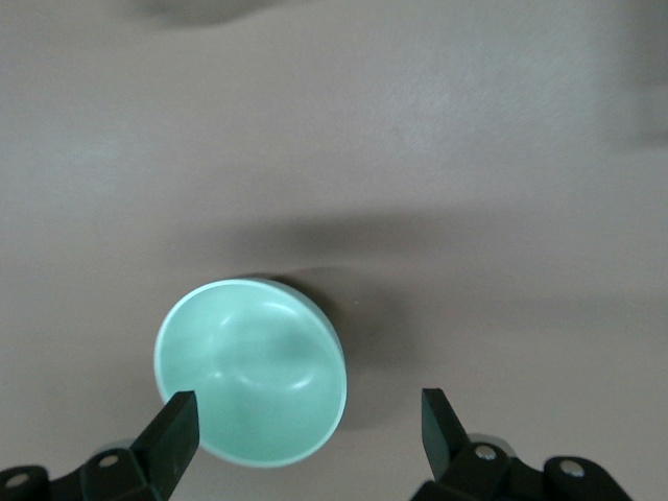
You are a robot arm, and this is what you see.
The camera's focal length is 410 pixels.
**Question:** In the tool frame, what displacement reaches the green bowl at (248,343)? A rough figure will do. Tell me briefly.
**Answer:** You'd move 6 centimetres left, 3 centimetres down and 15 centimetres forward.

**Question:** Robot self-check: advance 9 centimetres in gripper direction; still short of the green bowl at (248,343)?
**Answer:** Yes

